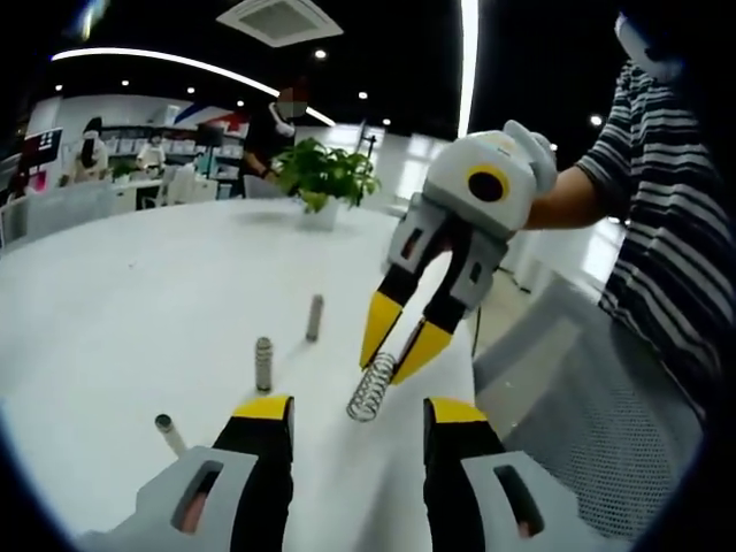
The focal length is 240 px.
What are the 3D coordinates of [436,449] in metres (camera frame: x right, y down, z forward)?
(0.026, 0.059, 0.071)

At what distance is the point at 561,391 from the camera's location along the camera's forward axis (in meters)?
0.185

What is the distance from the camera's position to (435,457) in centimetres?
7.0

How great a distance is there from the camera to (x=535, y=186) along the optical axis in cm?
11.5

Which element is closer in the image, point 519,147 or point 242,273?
point 519,147

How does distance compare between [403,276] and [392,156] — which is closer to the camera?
[403,276]

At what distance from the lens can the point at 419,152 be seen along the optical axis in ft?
13.823

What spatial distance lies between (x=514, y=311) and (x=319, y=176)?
3081mm

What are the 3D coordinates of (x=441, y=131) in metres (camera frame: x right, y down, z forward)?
(1.461, -2.977, 3.888)

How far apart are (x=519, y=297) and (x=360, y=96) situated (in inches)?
182.66

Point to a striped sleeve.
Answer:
(610, 154)

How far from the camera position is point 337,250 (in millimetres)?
665

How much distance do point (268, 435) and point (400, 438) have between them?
151mm

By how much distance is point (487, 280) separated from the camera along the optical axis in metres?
0.157

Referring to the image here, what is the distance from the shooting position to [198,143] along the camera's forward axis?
2578 millimetres

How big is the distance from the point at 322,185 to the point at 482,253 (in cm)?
73.3

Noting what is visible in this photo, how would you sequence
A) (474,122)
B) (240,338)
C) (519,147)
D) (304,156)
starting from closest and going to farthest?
1. (519,147)
2. (240,338)
3. (304,156)
4. (474,122)

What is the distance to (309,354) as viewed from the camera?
0.851 ft
